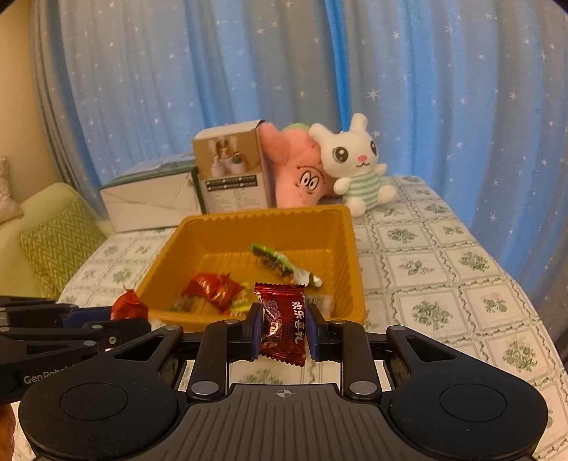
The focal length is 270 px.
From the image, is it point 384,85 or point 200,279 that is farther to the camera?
point 384,85

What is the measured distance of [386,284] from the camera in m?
0.34

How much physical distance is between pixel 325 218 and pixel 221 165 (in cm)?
24.5

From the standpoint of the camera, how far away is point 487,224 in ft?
2.19

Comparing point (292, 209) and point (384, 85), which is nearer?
point (292, 209)

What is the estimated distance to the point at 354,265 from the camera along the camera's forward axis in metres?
0.29

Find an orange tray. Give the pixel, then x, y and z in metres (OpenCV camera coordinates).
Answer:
(350, 248), at (0.081, 0.022, 0.319)

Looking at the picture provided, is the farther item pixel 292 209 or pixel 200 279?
pixel 292 209

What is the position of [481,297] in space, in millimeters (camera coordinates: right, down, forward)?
(271, 87, 289)

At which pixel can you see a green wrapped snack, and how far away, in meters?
[275,261], 0.372 meters

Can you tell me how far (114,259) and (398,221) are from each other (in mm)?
581

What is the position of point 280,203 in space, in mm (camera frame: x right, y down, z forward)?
(-7, -52, 515)

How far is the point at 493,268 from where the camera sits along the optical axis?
321 mm

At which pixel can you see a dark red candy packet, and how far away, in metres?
(282, 322), 0.136 metres

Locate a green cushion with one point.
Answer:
[57,242]

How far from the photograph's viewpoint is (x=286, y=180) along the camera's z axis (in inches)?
20.54

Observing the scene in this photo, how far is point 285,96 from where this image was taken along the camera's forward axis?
691mm

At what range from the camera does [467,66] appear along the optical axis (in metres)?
0.48

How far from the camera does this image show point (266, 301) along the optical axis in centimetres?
14.3

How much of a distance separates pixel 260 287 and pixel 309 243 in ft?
0.90

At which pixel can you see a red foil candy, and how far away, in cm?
(212,288), 34.8 cm

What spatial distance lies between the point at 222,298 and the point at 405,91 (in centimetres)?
60.6
